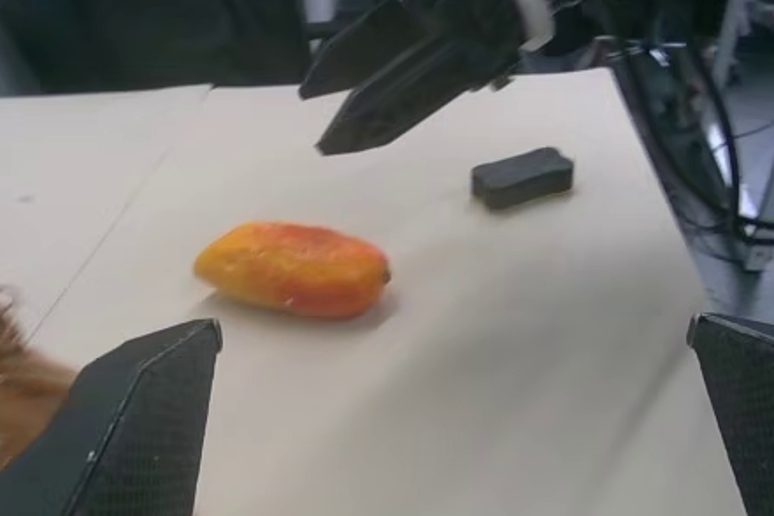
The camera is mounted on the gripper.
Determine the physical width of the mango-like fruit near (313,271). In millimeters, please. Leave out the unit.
47
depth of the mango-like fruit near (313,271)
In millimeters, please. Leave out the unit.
376
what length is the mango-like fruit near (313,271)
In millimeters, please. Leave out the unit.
105
